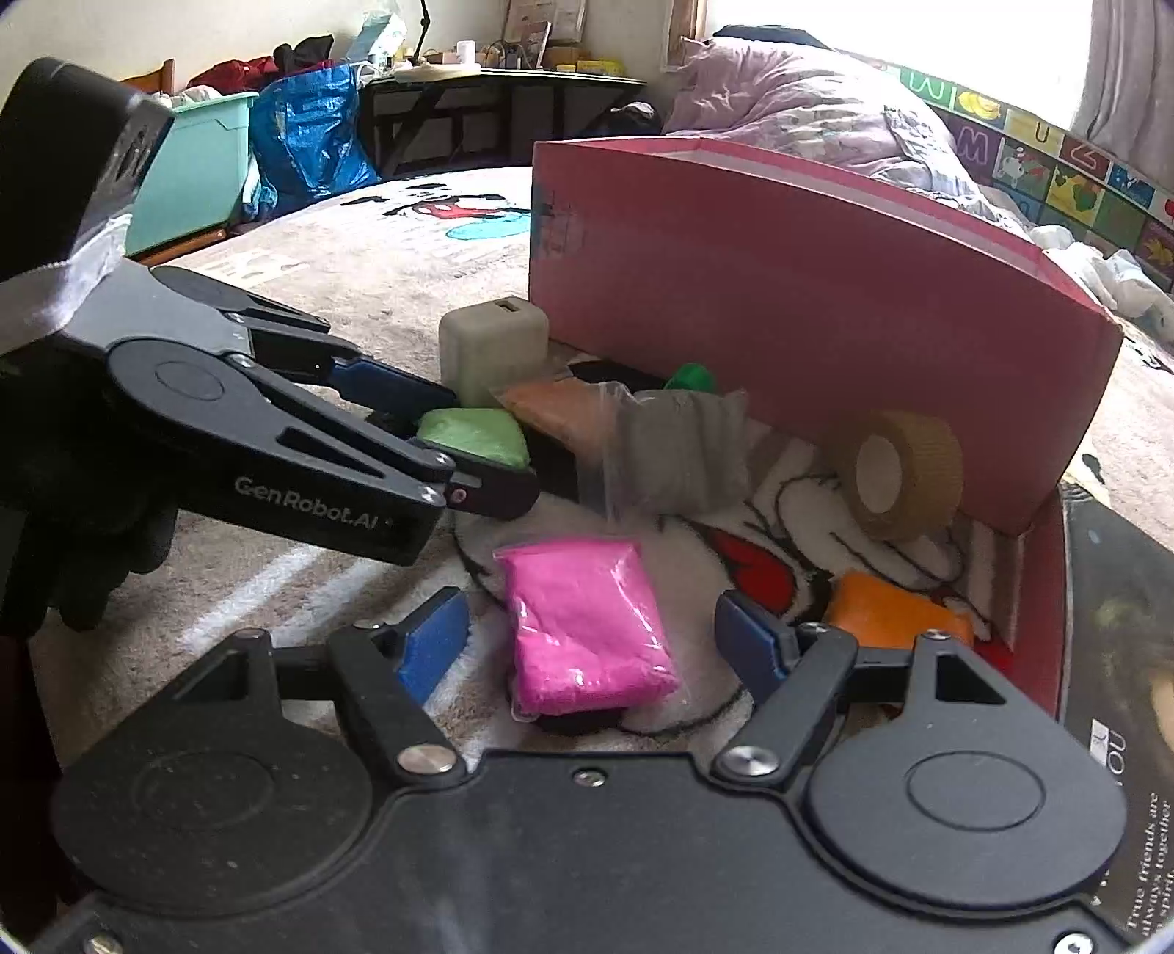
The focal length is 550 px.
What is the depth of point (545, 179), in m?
0.236
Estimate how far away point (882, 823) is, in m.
0.042
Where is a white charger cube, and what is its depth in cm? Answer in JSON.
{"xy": [491, 343], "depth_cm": 21.3}
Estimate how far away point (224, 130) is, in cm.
76.6
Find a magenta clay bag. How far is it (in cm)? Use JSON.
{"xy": [588, 647], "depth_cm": 13.3}
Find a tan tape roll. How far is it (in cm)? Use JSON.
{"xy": [899, 465], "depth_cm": 16.7}
